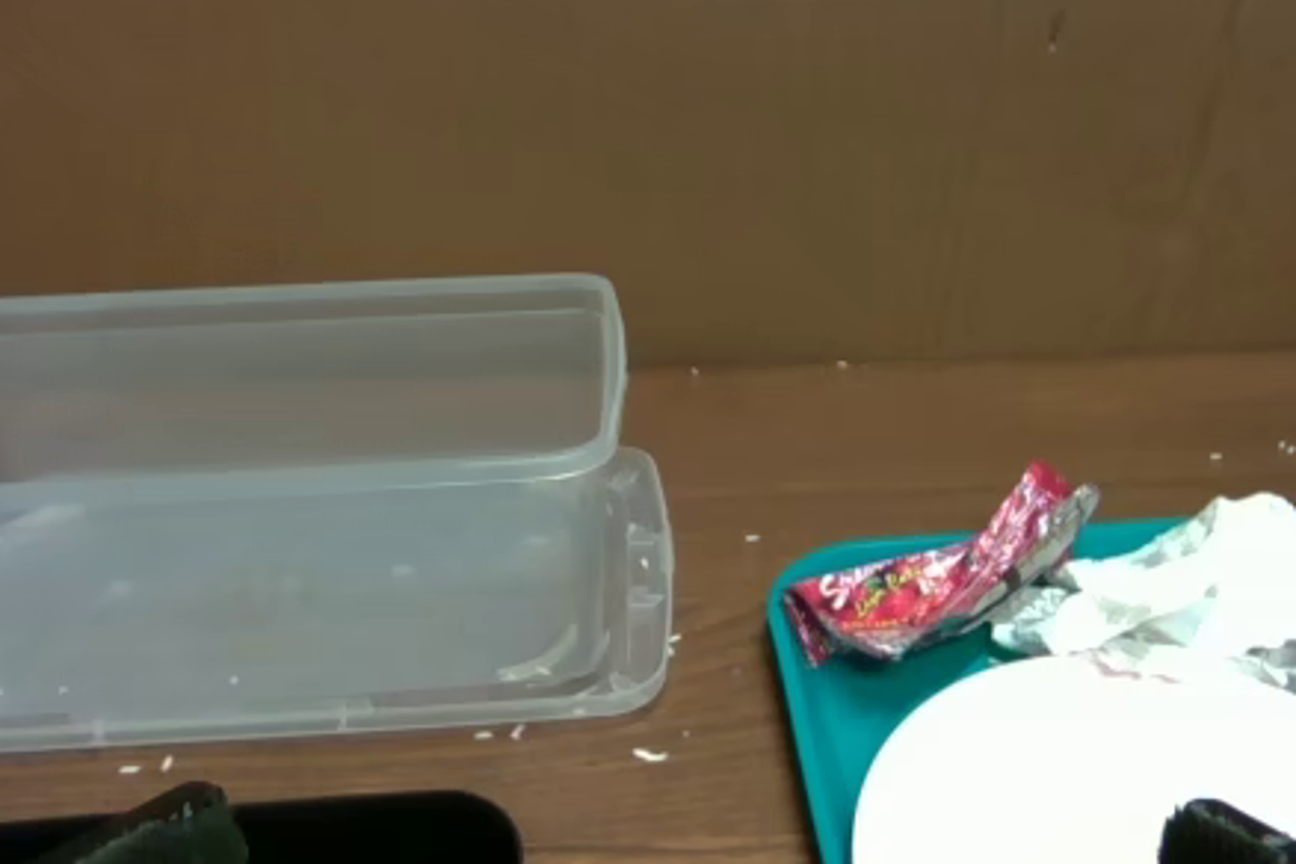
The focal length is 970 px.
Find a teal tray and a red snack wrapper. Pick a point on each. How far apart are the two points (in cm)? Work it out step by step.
Teal tray: pixel (850, 696), depth ≈ 34.9 cm
Red snack wrapper: pixel (889, 608), depth ≈ 36.4 cm
Difference in the image plane ≈ 3.5 cm
Depth difference = 36.4 - 34.9 = 1.5 cm
Total distance = √(difference in the image plane² + depth difference²) = √(3.5² + 1.5²) = 3.8 cm
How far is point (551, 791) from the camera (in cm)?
31.6
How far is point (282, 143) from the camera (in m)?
0.538
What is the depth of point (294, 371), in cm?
44.0
